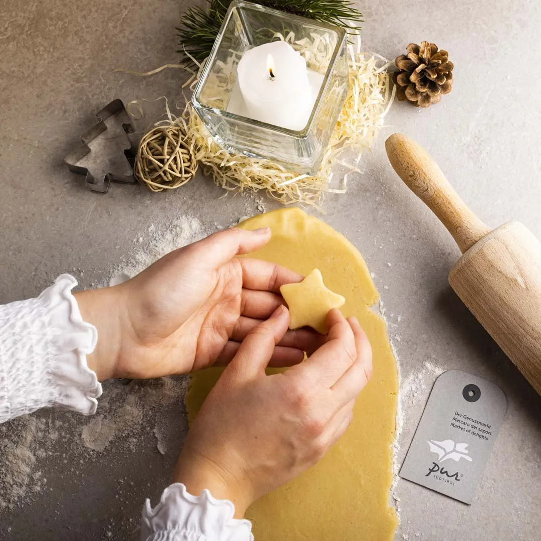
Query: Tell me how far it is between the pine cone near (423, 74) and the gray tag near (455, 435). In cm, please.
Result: 27.7 centimeters
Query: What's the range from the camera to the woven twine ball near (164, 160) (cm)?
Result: 61.7 centimeters
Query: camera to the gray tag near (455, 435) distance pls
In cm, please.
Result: 60.6 centimeters
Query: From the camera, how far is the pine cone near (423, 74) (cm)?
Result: 63.8 centimeters
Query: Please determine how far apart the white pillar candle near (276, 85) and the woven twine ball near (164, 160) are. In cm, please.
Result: 10.7 centimeters
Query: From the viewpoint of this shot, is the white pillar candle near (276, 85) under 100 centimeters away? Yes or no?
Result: yes
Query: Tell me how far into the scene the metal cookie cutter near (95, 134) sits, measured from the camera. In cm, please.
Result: 65.0 centimeters
